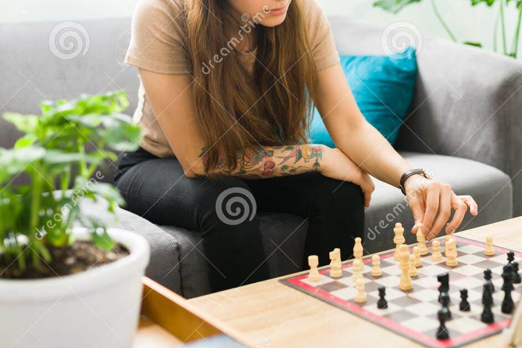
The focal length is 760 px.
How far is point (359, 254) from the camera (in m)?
1.323
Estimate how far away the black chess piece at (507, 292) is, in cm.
106.4
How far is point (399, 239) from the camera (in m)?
1.425
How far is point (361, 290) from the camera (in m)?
1.145
